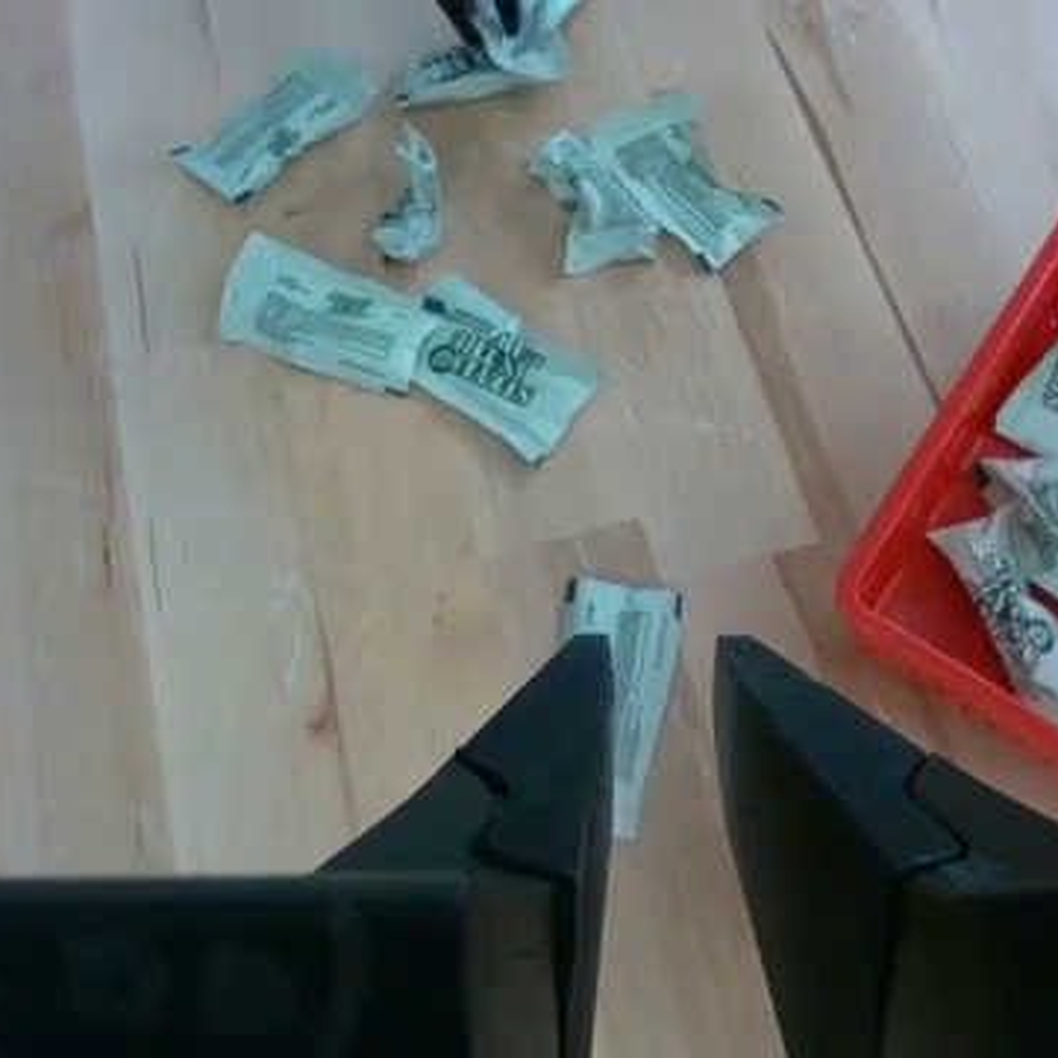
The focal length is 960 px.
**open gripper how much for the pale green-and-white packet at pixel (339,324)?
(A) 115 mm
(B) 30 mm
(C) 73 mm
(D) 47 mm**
B

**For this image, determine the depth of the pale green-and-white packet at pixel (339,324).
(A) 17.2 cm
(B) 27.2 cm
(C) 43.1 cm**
B

